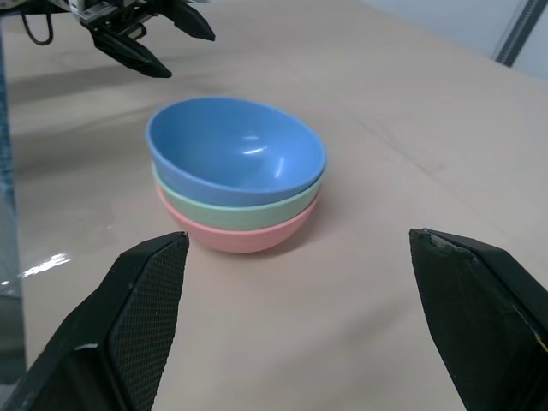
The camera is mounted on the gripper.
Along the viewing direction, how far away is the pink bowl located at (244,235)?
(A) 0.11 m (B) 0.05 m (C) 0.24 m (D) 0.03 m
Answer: C
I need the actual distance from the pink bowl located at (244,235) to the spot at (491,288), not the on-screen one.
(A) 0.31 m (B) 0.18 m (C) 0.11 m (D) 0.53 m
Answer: B
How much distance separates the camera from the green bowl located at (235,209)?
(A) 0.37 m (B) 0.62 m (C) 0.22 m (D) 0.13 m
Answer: C
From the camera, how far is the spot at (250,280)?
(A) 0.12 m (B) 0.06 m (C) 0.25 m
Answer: C
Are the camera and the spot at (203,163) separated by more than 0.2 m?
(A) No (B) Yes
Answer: B
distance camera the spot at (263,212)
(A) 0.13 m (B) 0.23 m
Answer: B
